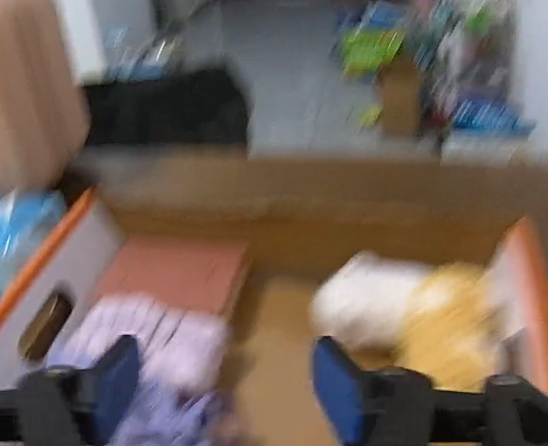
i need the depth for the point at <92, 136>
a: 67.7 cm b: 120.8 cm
b

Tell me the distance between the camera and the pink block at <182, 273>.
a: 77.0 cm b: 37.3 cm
b

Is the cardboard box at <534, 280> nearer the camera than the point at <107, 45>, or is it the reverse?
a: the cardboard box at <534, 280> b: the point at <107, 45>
a

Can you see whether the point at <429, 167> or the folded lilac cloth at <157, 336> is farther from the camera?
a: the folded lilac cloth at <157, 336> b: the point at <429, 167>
b

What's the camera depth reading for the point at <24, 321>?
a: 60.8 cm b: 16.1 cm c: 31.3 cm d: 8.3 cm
c

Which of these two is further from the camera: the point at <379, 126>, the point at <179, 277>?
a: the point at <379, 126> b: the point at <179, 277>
a

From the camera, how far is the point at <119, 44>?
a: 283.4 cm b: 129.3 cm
a

